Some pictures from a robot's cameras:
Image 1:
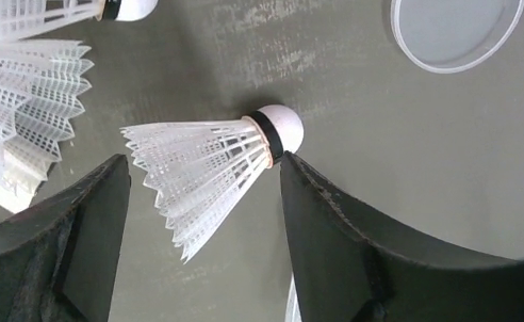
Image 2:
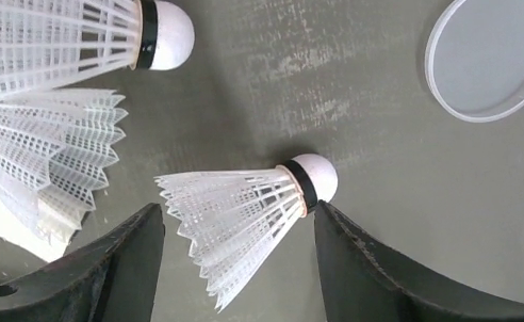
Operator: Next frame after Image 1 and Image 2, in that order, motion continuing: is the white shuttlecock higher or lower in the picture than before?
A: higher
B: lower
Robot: B
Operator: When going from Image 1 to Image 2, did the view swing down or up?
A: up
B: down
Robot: A
